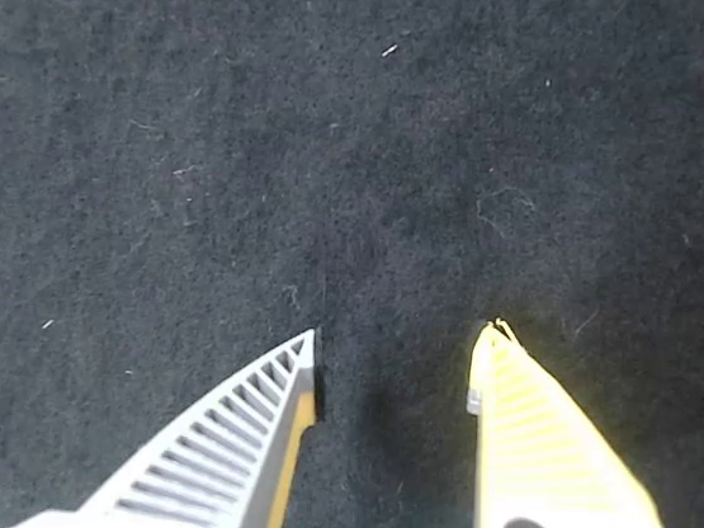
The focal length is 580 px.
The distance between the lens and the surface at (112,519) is 3.0 in.
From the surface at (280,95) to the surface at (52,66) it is 2.8 in.
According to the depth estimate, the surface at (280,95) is 6.0 in from the camera.
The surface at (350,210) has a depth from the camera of 5.7 in.
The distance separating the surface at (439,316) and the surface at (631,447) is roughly 1.9 in.
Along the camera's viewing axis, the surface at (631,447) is 5.0 in out.
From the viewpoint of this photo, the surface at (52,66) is 6.6 in away.
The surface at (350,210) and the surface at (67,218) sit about 3.1 in from each other.
